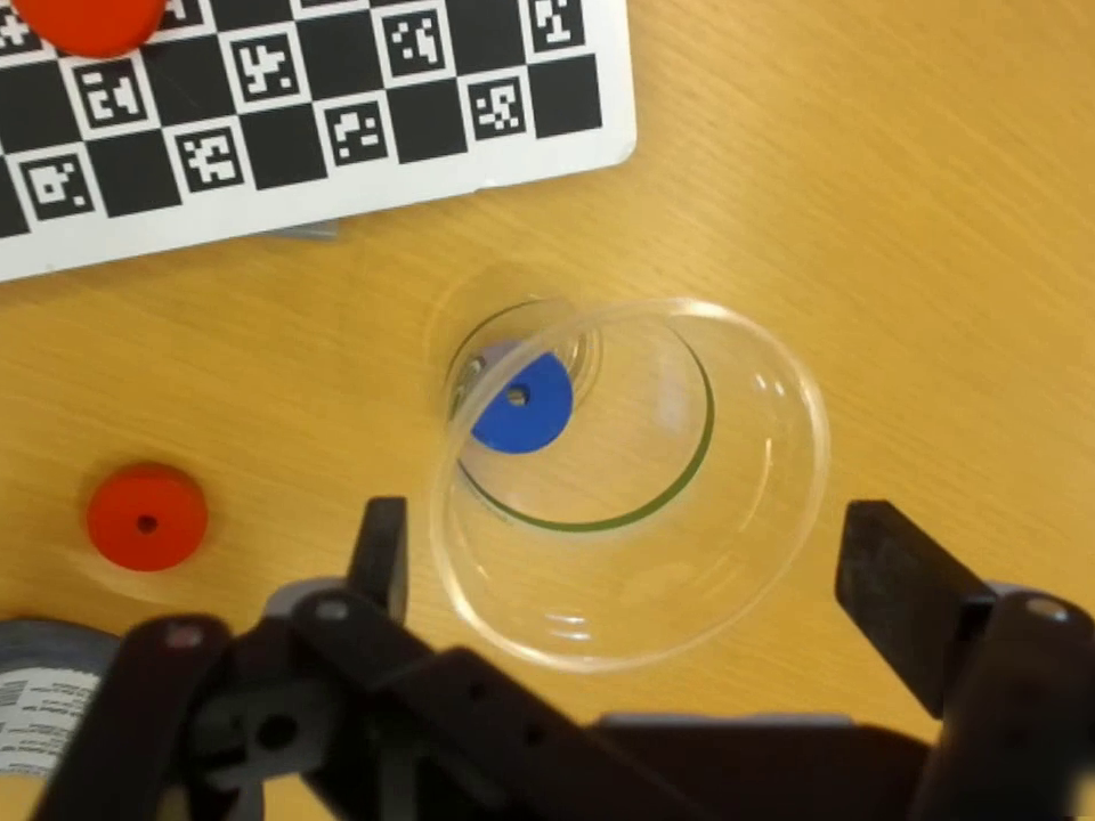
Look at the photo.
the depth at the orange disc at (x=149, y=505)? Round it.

The camera is 0.27 m from the orange disc at (x=149, y=505).

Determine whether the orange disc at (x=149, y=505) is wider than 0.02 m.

Yes

